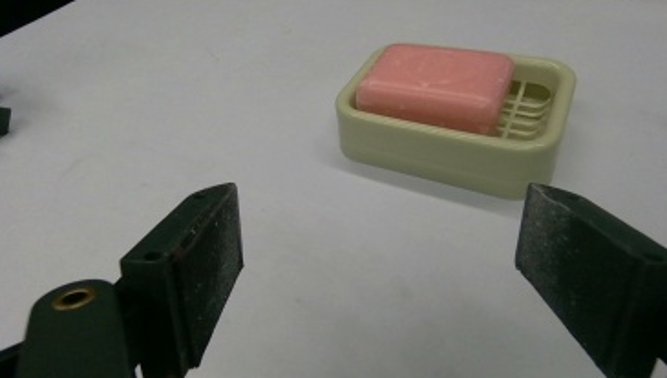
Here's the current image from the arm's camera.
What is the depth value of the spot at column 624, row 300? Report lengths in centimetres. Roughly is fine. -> Estimated at 7 cm.
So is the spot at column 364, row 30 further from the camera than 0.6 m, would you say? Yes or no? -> no
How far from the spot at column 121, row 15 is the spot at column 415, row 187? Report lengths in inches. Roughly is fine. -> Roughly 17 in in a straight line.
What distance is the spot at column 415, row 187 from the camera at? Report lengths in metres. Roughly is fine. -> I'd say 0.22 m.
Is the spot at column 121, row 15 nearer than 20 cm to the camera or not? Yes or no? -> no
